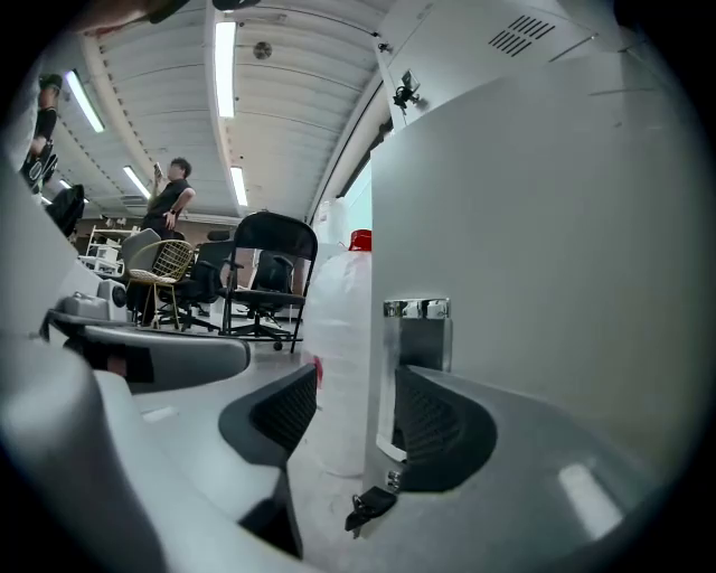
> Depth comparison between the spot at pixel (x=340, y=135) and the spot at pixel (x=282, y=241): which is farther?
the spot at pixel (x=340, y=135)
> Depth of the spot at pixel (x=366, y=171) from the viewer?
203 centimeters
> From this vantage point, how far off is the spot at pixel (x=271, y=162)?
226 centimeters
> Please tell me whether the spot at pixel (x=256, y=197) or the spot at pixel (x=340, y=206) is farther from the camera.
the spot at pixel (x=256, y=197)
